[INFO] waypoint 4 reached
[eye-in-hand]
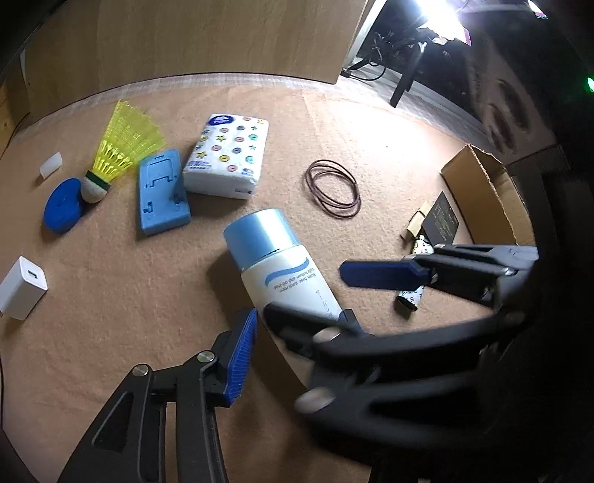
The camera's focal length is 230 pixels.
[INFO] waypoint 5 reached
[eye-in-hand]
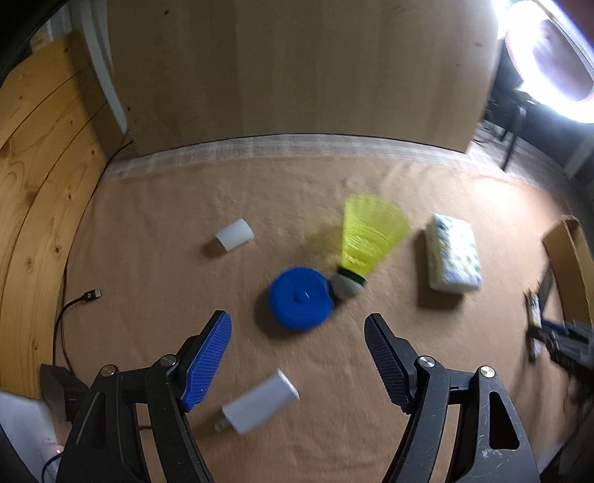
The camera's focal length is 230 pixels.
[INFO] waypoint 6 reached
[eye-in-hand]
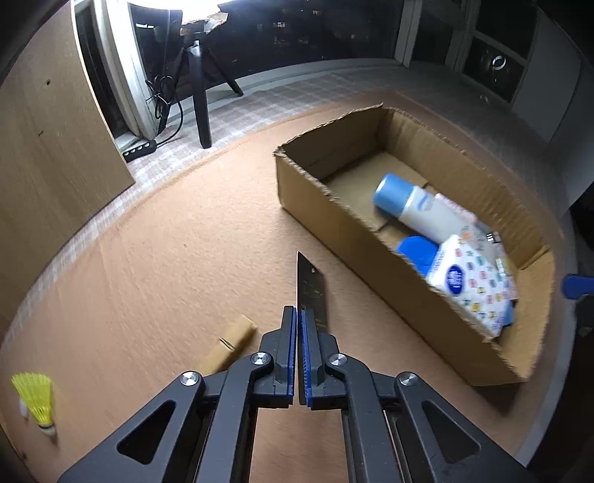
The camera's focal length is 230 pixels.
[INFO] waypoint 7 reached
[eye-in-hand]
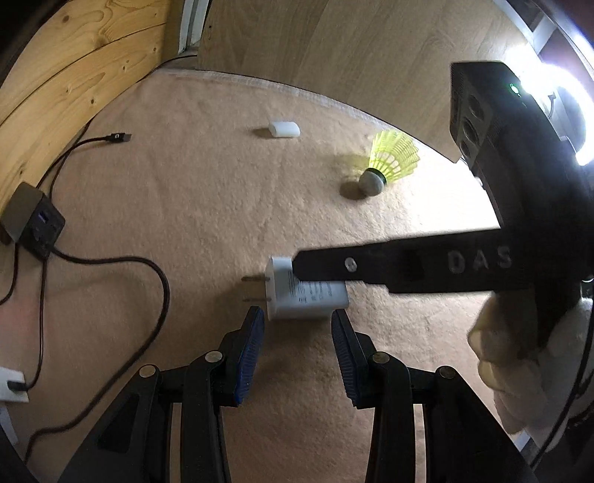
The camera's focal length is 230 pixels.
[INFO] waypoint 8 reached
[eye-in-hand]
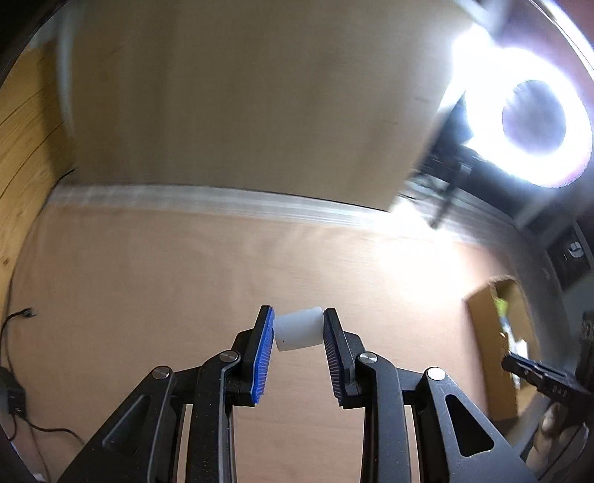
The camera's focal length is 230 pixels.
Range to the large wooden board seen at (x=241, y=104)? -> 233 mm.
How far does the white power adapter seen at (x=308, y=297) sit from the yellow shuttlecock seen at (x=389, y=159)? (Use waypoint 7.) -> 183 mm.
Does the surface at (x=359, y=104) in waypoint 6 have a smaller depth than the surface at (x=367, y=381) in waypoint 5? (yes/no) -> No.
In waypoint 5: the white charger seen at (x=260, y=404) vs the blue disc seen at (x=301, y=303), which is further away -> The blue disc.
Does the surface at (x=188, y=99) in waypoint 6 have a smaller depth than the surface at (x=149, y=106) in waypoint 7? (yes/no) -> No.
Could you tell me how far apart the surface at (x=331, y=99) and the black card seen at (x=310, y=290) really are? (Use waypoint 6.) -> 380 mm.
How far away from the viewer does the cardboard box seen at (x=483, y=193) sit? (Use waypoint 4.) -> 213 mm.
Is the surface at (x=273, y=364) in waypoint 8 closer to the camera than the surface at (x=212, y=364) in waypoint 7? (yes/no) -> No.
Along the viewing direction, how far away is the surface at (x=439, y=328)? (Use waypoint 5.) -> 178 mm.
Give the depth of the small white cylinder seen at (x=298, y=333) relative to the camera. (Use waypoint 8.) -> 133 mm.
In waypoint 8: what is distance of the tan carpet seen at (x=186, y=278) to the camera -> 238 mm.
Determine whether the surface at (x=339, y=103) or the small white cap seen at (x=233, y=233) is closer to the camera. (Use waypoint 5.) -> The small white cap seen at (x=233, y=233).
